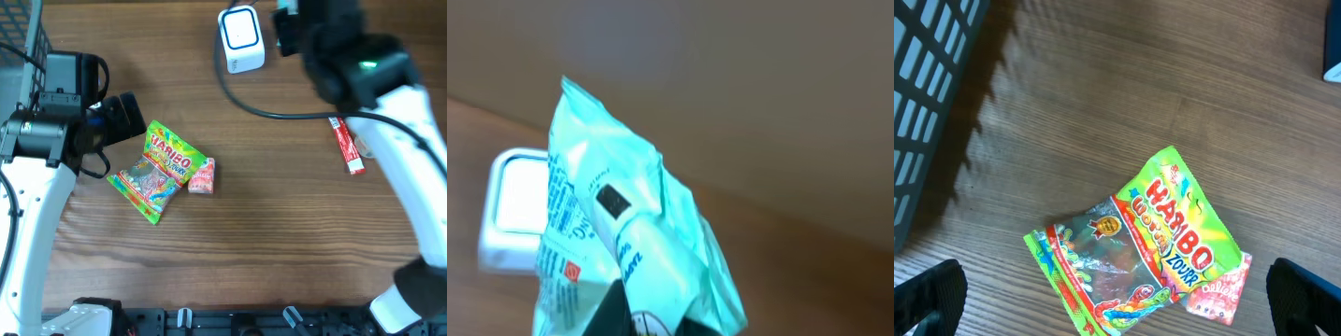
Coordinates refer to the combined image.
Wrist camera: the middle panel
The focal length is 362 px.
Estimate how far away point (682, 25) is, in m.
0.347
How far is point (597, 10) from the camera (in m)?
0.350
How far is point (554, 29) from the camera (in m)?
0.376
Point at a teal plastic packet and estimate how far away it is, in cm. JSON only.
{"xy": [624, 205], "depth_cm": 8.6}
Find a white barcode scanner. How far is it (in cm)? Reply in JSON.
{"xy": [510, 219], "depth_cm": 38.0}
